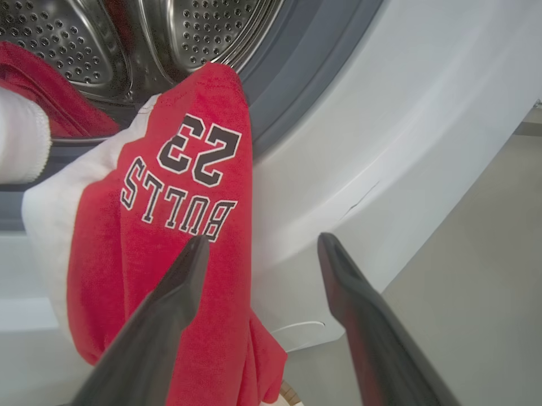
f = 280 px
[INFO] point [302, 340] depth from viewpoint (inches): 15.0
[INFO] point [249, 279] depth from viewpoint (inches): 6.5
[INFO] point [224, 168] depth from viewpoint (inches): 5.8
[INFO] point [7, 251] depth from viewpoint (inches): 6.2
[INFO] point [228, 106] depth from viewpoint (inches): 5.7
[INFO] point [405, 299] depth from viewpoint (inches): 21.1
